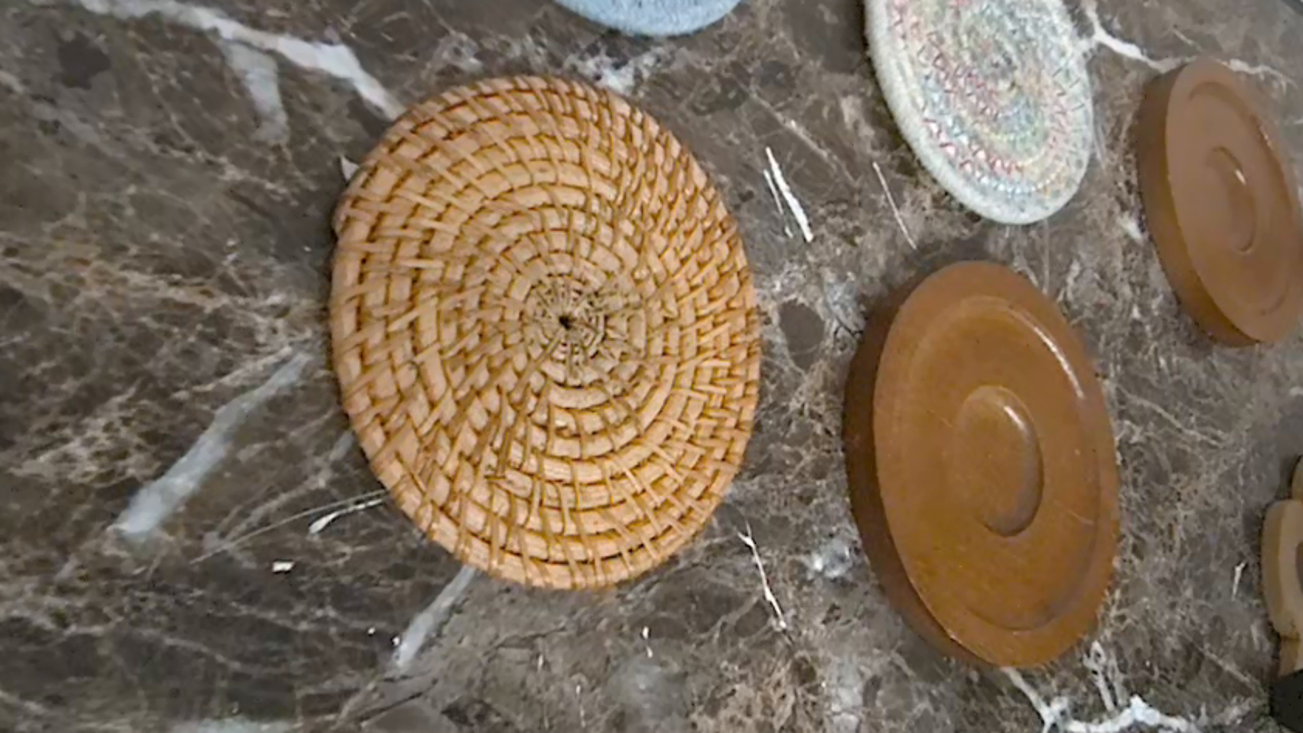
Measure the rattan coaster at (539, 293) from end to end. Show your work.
Physical size ≈ 10.4 cm
Edges: (545, 78), (545, 585)
Apparent size = 585 - 78 = 507 px
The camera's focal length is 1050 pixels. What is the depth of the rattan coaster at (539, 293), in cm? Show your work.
Distance = focal length × physical size / apparent size = 1050 × 10.4 / 507 = 21.5 cm
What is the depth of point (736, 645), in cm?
24.7
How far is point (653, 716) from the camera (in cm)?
23.0
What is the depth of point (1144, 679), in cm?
34.0
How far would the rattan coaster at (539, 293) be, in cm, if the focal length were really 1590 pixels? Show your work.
Distance = focal length × physical size / apparent size = 1590 × 10.4 / 507 = 32.6 cm
